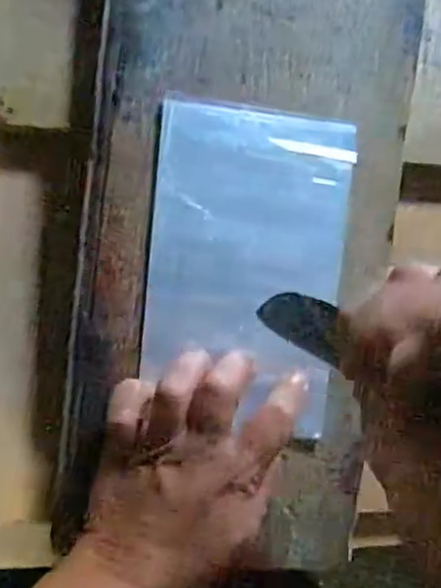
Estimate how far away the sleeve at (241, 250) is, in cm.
38.0
